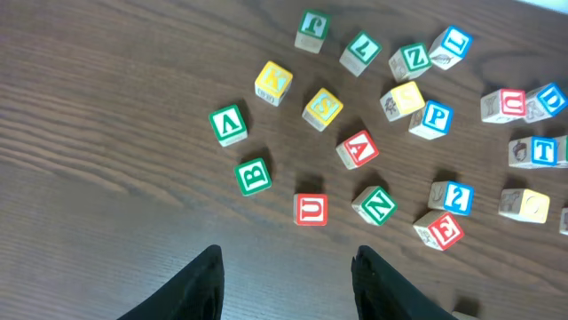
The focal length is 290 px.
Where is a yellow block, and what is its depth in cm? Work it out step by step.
Pixel: (406, 96)
Endpoints: (401, 85), (414, 111)
Apparent span = √((414 − 401)² + (111 − 85)²) = 29 px
Actual span ≈ 3.0 cm
Distance = focal length × actual span / apparent span = 290 × 3.0 / 29 = 30.0 cm
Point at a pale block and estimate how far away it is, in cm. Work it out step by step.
Pixel: (524, 204)
Endpoints: (521, 221), (526, 190)
Apparent span = √((526 − 521)² + (221 − 190)²) = 31 px
Actual span ≈ 3.5 cm
Distance = focal length × actual span / apparent span = 290 × 3.5 / 31 = 32.7 cm
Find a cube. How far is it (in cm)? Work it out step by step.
Pixel: (272, 83)
Endpoints: (259, 74), (287, 92)
Apparent span = √((287 − 259)² + (92 − 74)²) = 33 px
Actual span ≈ 3.4 cm
Distance = focal length × actual span / apparent span = 290 × 3.4 / 33 = 29.9 cm
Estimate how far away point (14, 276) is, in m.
0.281
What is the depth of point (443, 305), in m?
0.313
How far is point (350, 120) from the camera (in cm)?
33.1
